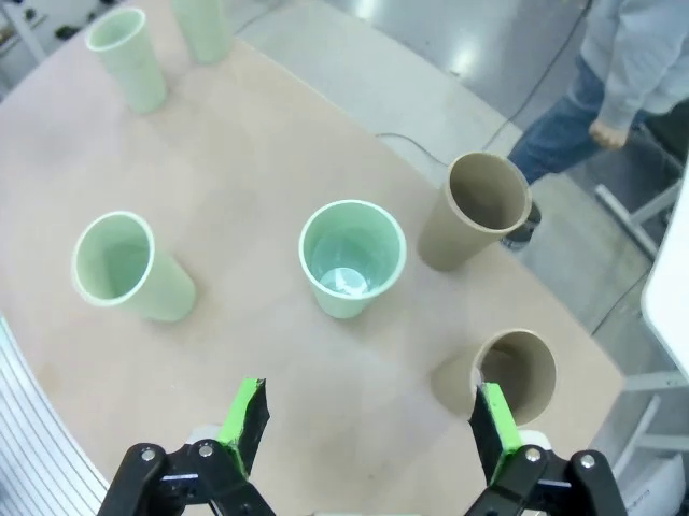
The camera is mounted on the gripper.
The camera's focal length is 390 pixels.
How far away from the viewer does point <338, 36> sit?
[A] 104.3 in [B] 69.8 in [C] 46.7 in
B
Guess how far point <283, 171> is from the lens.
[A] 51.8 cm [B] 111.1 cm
A
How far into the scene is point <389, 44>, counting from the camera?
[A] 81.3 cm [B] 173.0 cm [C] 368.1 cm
B
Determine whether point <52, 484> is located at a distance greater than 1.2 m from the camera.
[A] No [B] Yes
A
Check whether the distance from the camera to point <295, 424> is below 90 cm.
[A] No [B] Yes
B
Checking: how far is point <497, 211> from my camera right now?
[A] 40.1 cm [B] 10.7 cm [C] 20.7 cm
A
